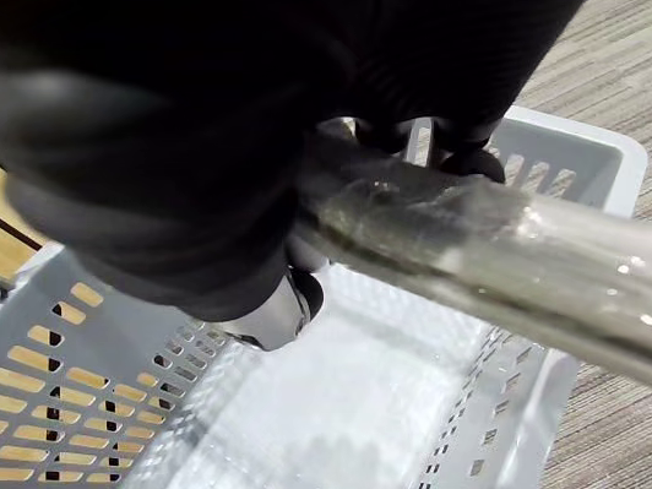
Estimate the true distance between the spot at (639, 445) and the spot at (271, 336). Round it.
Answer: 61 centimetres
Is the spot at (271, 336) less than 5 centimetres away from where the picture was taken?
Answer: nope
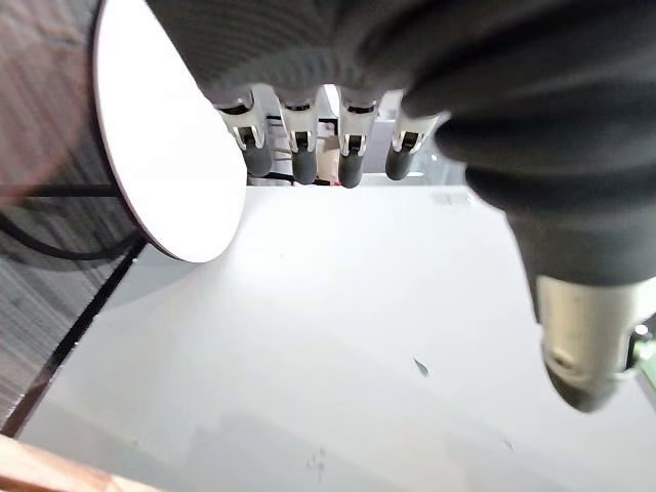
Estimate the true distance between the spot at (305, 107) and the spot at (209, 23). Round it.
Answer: 7 centimetres
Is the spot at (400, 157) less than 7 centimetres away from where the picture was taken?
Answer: nope
